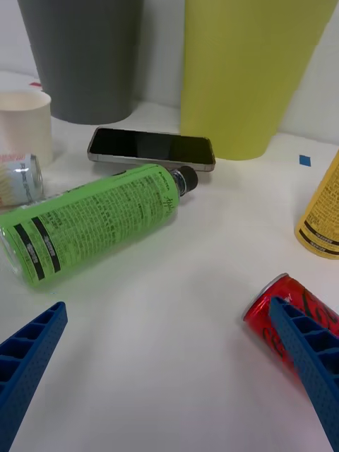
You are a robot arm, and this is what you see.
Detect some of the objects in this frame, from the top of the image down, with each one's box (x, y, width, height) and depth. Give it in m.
1. yellow bottle: [181, 0, 157, 160], 0.340 m
2. dark gray bin: [18, 0, 125, 124], 0.404 m
3. white paper cup: [0, 90, 53, 77], 0.305 m
4. smartphone: [88, 127, 127, 45], 0.354 m
5. yellow bottle: [295, 152, 44, 107], 0.287 m
6. silver can: [0, 154, 43, 54], 0.283 m
7. green bottle: [0, 165, 198, 121], 0.205 m
8. red soda can: [244, 273, 95, 97], 0.200 m

